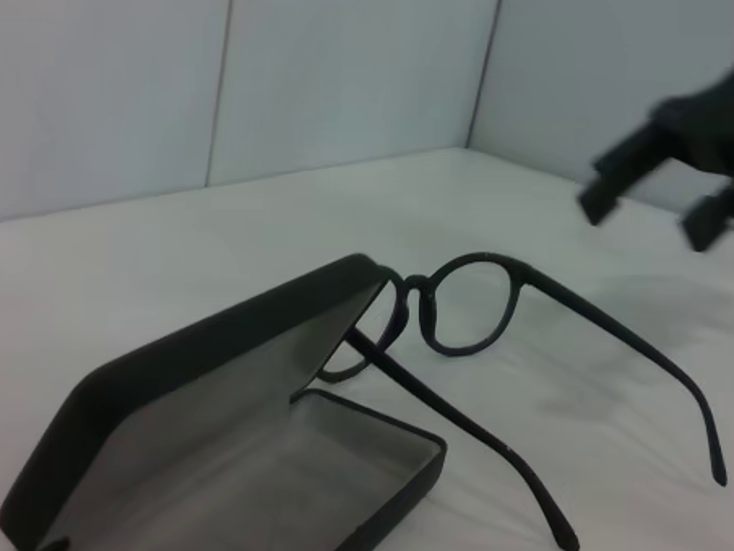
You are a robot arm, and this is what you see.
Query: The case near column 220, row 485: more than 700 mm from the lens or not?
Result: No.
Query: In this image, which is closer: the spot at column 393, row 395 or the spot at column 184, row 36?
Result: The spot at column 393, row 395.
Query: If I'm looking through this camera, how far away is the spot at column 619, row 268?
Result: 717 mm.
Query: Distance between the spot at column 13, row 381 and the case near column 220, row 485 please
Result: 111 mm.
Query: Please report the distance between the lens and the spot at column 421, row 480.
Result: 378 mm.
